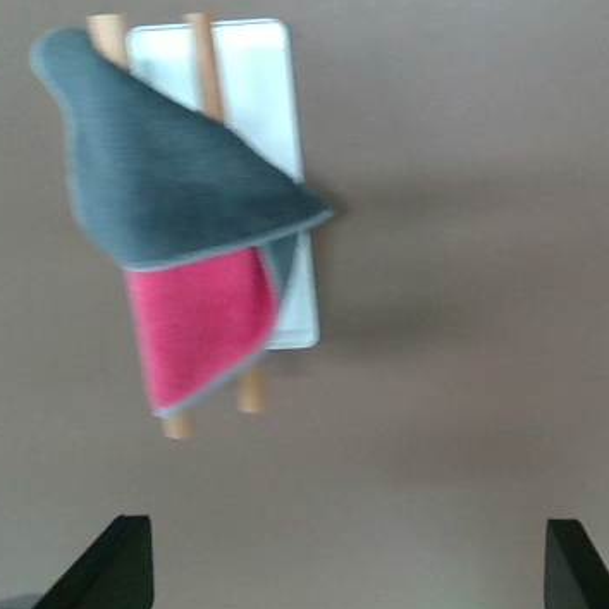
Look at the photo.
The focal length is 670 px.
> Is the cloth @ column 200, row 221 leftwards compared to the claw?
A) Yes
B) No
A) Yes
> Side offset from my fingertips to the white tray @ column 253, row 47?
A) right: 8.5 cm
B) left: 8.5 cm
B) left: 8.5 cm
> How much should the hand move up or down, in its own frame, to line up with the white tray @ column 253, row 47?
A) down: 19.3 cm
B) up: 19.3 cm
B) up: 19.3 cm
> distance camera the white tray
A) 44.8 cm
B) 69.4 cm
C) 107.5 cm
A) 44.8 cm
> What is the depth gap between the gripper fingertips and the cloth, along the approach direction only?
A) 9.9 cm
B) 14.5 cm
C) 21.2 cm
C) 21.2 cm
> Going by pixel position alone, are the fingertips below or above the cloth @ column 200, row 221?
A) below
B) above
A) below
